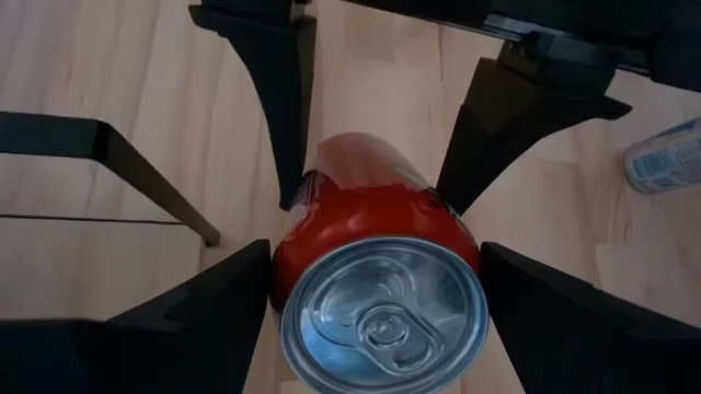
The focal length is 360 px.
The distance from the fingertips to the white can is thirty-four centimetres.
